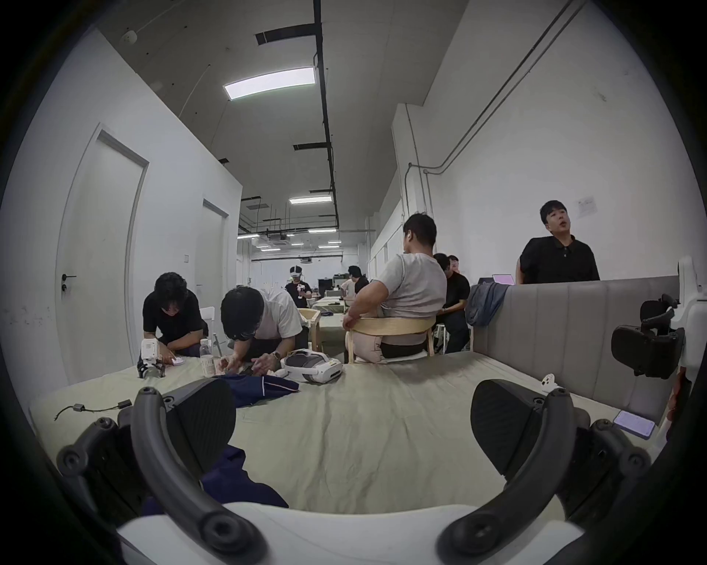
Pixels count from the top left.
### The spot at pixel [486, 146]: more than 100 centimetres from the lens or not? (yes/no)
yes

